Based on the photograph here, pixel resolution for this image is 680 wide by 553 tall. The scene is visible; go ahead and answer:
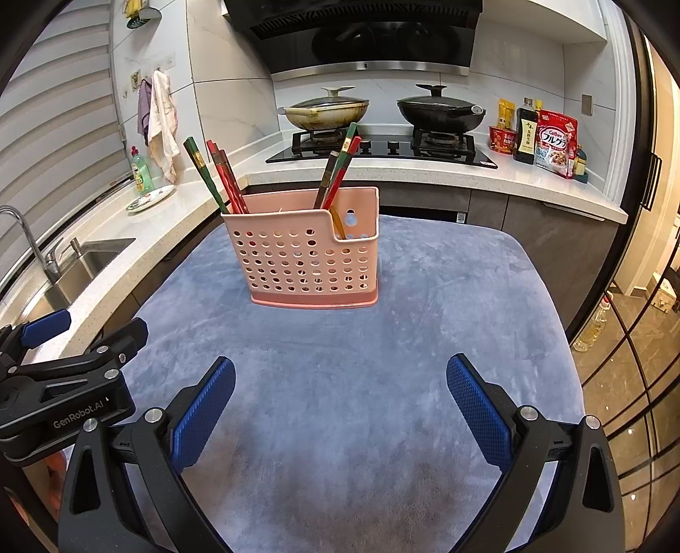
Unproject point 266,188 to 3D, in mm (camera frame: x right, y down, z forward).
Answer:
(-234, -303, 760)

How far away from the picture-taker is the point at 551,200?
1.799ft

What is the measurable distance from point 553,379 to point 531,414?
26.5 cm

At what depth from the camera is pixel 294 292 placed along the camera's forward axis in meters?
0.344

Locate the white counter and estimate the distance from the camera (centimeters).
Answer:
(425, 170), 61.7 centimeters

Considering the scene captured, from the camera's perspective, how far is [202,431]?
0.078 m

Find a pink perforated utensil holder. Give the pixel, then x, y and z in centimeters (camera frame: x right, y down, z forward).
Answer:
(306, 255), at (-4.0, -3.5, 30.1)

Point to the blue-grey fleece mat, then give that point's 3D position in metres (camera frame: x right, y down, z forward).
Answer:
(340, 340), at (-0.001, 0.066, 0.312)

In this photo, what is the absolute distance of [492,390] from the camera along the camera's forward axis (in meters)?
0.083

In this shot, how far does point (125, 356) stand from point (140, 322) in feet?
0.099

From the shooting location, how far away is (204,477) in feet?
0.606

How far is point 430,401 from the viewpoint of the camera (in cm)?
24.3

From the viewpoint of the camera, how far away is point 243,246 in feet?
1.010

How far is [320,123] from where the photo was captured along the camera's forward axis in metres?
0.773

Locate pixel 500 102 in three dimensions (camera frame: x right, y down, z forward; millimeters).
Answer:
(703, -809, 792)

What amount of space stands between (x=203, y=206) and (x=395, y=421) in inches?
24.49

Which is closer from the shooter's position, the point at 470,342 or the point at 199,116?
the point at 470,342

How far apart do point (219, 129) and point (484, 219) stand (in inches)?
36.10

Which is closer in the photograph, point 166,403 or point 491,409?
point 491,409

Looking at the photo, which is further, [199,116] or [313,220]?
[199,116]
